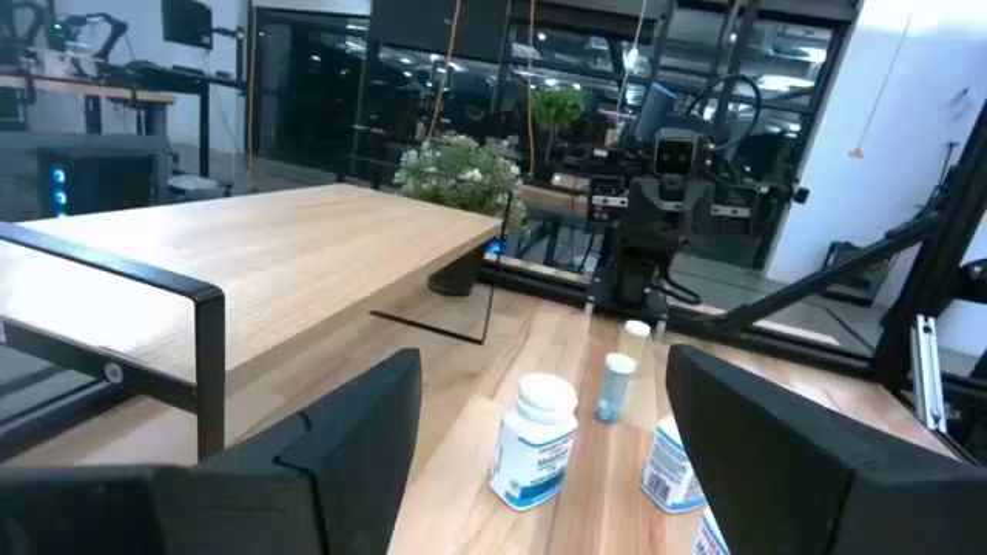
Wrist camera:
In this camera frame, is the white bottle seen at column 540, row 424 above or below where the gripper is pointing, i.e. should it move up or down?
Down
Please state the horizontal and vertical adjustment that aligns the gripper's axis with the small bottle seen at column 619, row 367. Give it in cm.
9.7 cm to the right and 16.9 cm down
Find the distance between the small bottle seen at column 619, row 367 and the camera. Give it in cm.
44.6 cm
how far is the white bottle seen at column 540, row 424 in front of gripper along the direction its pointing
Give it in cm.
17.6 cm
